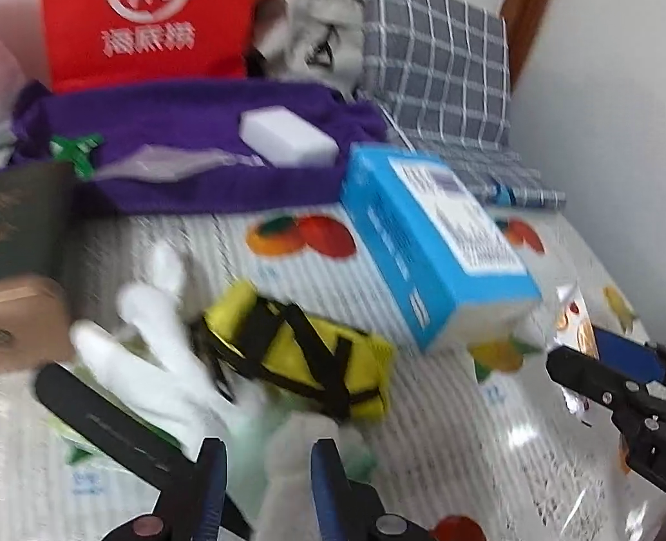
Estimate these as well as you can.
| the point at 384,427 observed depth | 0.21 m. |
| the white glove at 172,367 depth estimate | 0.15 m. |
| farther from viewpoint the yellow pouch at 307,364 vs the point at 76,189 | The point at 76,189. |
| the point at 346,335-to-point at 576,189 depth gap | 0.39 m. |
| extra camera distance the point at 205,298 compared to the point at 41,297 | 0.09 m. |
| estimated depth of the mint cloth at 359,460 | 0.17 m. |
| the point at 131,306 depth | 0.17 m. |
